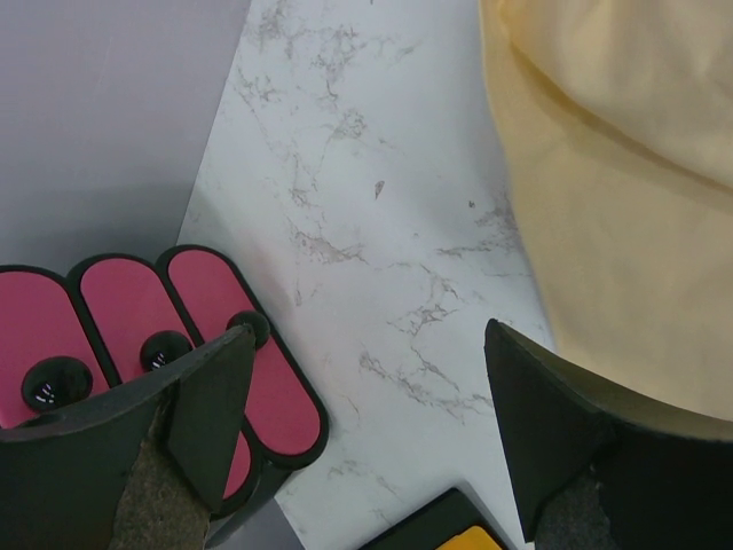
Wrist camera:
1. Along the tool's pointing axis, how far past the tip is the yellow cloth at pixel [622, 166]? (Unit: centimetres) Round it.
7 centimetres.
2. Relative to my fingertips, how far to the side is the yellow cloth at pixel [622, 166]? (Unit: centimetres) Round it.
10 centimetres right.
